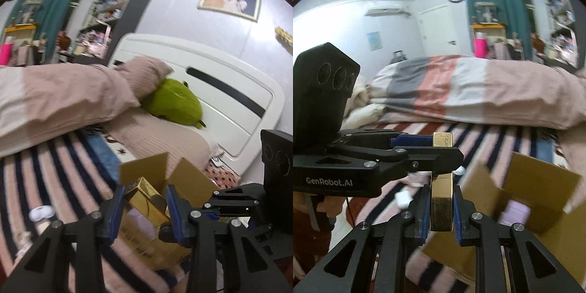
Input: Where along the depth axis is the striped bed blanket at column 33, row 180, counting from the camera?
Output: 28.6 centimetres.
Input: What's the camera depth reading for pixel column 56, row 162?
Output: 37.4 centimetres.
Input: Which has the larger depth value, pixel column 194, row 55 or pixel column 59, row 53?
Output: Pixel column 59, row 53.
